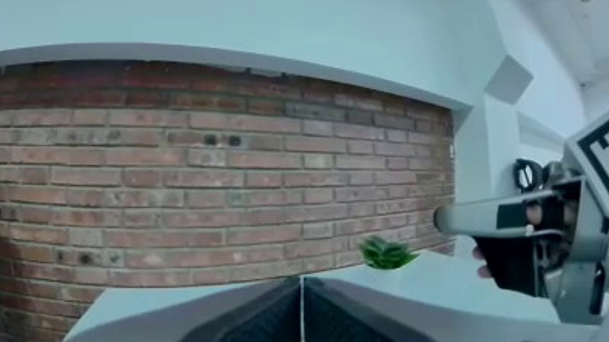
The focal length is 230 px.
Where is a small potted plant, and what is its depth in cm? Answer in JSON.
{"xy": [386, 256], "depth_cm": 54.3}
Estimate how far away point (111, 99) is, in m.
0.550
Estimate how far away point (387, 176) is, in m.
0.887
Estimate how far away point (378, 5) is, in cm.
76.4
